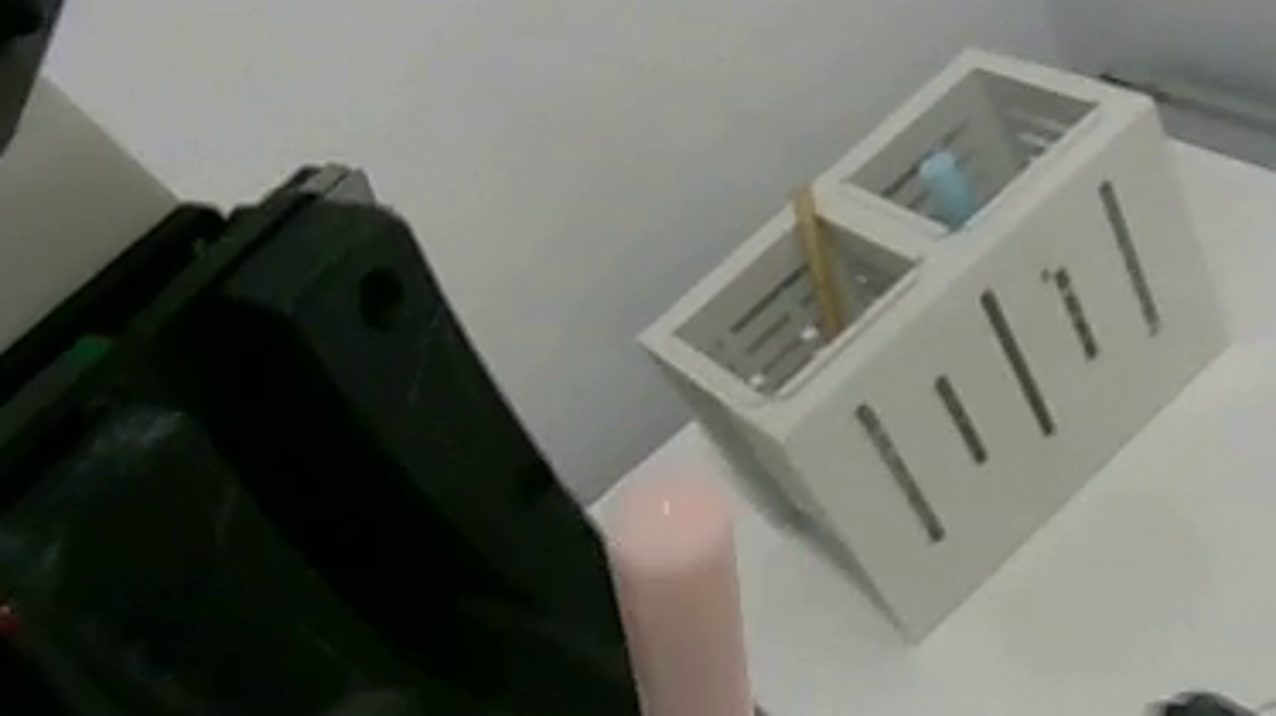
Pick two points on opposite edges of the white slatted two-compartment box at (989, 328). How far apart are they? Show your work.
Physical size ≈ 16.2 cm
Edge pixels: (837, 166), (1110, 457)
Apparent size = √((1110 − 837)² + (457 − 166)²) = 399 px
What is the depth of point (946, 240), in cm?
48.3
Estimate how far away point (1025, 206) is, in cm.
47.7
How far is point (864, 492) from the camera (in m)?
0.492
